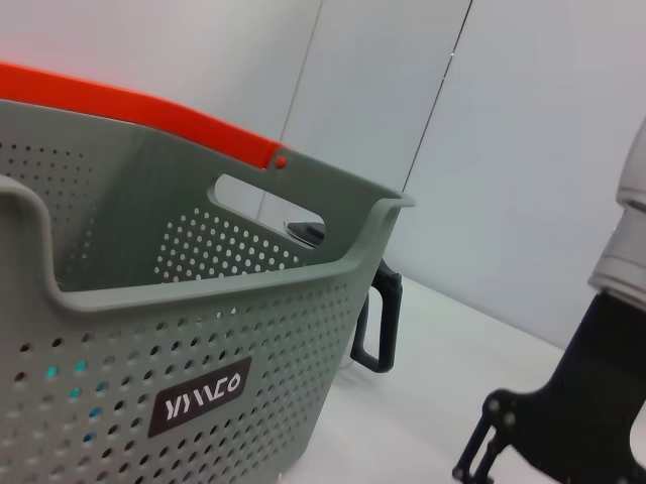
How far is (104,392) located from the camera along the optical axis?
0.710 feet

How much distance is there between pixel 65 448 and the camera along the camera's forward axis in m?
0.212

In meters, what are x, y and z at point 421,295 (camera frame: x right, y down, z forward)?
(0.157, 0.074, 0.920)

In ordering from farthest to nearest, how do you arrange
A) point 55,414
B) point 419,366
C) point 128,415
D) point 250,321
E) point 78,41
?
point 419,366 > point 78,41 > point 250,321 > point 128,415 > point 55,414

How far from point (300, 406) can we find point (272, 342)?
8.5 cm

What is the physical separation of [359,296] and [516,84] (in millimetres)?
645

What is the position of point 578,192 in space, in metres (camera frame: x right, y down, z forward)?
(0.366, -0.076, 0.867)

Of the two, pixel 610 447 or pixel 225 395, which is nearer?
pixel 225 395

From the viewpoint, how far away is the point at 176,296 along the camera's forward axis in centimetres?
21.3

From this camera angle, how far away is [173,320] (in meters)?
0.228

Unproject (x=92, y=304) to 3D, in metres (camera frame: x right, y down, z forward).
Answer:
(-0.068, 0.018, 0.187)

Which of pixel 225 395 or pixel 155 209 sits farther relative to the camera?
pixel 155 209

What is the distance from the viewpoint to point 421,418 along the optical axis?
0.536 m

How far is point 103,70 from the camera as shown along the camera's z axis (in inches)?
18.20

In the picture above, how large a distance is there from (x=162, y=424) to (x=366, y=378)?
13.94 inches

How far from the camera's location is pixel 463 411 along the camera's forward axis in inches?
22.80

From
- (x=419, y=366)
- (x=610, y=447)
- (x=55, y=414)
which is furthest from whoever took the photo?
(x=419, y=366)

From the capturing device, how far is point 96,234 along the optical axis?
1.603ft

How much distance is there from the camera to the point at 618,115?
0.837 m

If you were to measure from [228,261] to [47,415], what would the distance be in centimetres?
28.2

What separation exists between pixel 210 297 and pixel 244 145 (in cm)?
25.7

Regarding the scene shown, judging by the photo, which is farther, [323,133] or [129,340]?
[323,133]

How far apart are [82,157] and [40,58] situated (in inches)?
2.88
